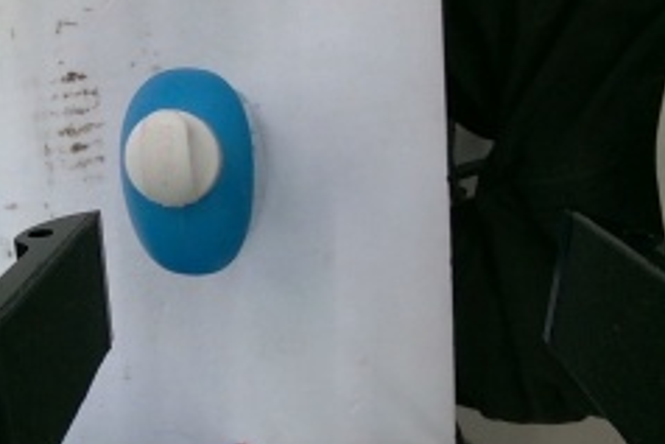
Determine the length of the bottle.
Best guess, 8.3 cm.
